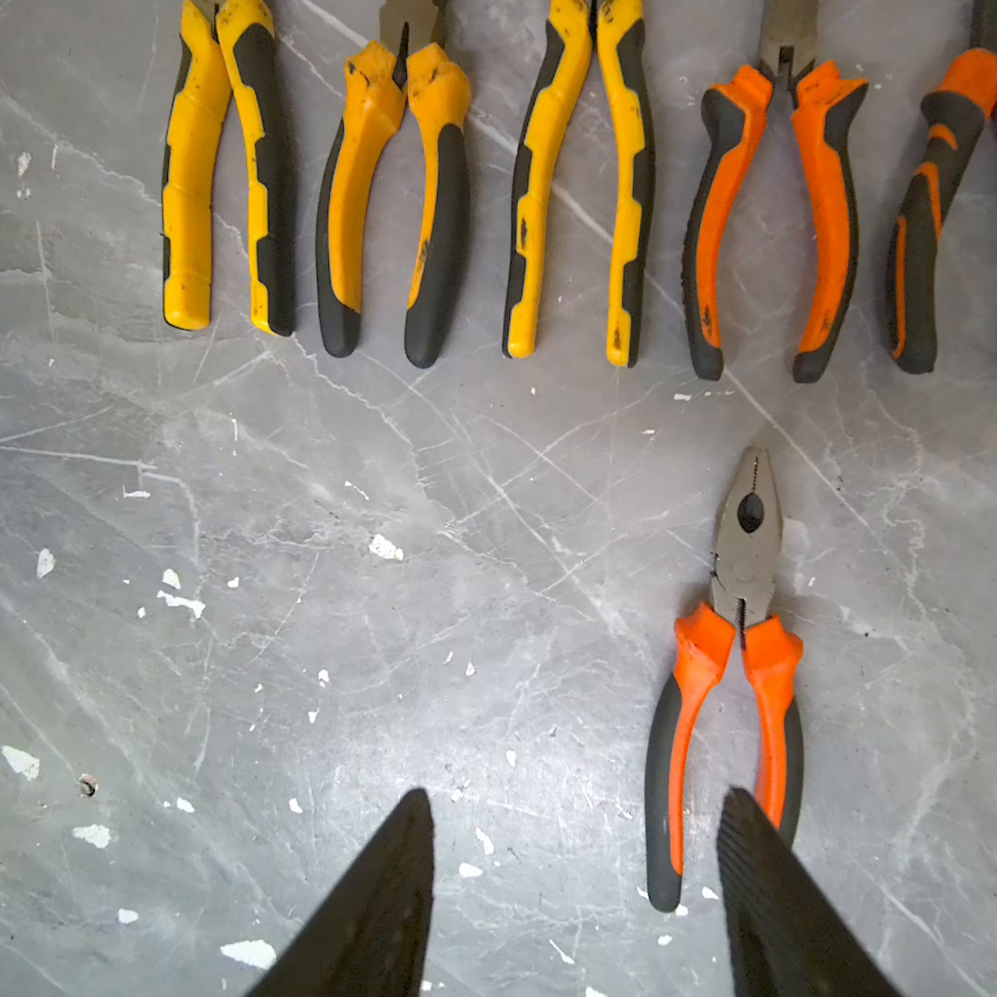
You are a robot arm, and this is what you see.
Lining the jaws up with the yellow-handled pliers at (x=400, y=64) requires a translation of 2.5 inches to the left and 5.2 inches up.
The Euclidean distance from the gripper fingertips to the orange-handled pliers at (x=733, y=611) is 4.7 inches.
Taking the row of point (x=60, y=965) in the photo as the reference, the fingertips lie above it.
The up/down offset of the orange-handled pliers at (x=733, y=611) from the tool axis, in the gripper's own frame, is 1.3 inches down.
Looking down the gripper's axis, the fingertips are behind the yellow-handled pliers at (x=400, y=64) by 7.6 inches.
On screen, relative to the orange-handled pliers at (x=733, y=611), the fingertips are lower.
